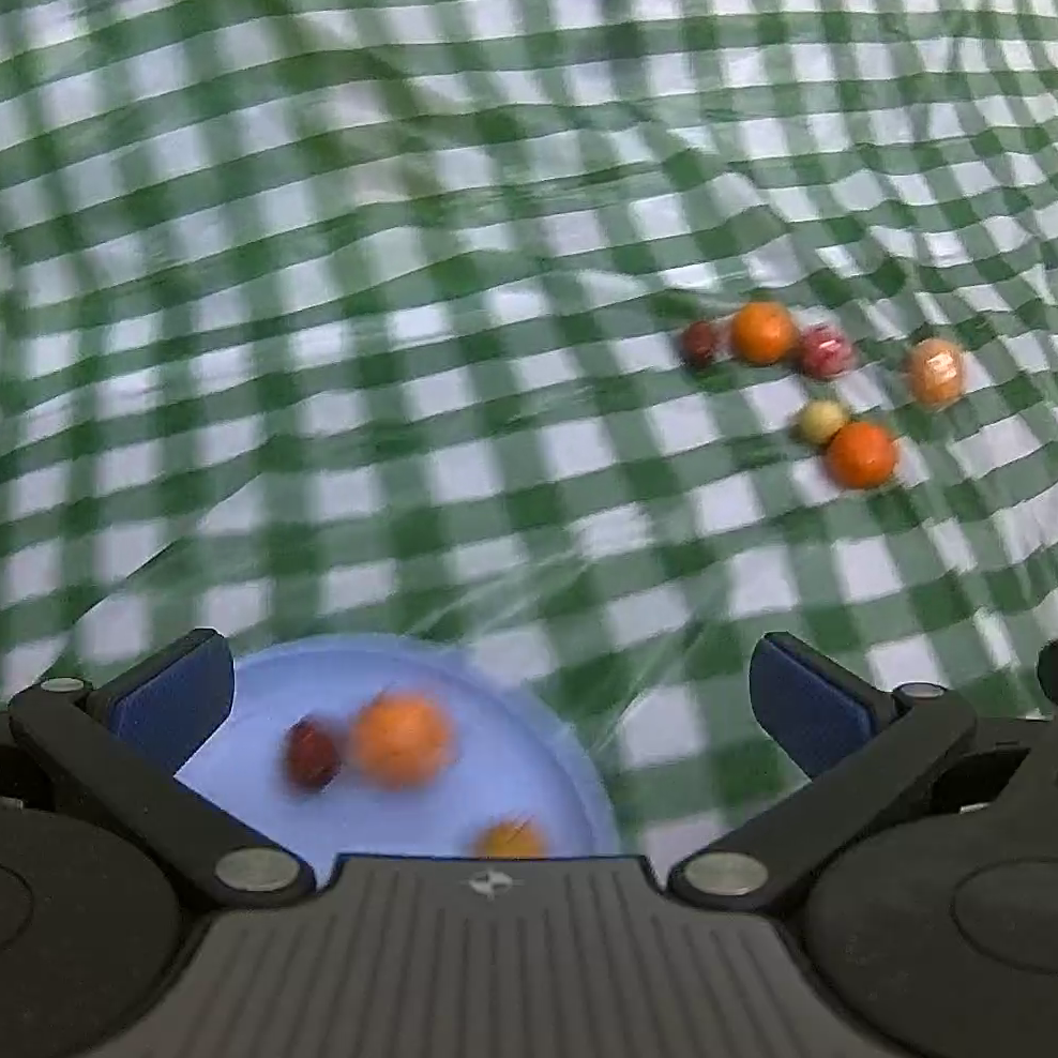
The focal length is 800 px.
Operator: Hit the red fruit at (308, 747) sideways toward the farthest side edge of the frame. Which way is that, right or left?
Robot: right
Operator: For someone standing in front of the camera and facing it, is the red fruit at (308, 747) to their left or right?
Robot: right
